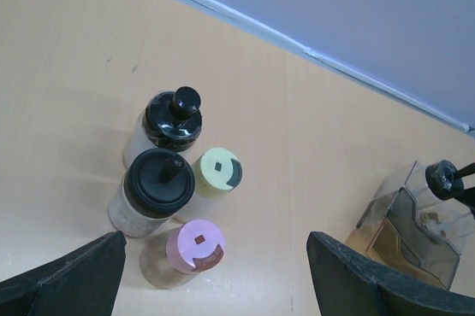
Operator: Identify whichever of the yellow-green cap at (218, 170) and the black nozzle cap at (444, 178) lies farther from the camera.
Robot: The black nozzle cap
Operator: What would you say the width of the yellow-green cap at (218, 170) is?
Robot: 5.4 centimeters
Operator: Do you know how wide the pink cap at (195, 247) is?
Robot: 5.3 centimeters
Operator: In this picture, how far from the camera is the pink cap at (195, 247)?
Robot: 29.8 centimeters
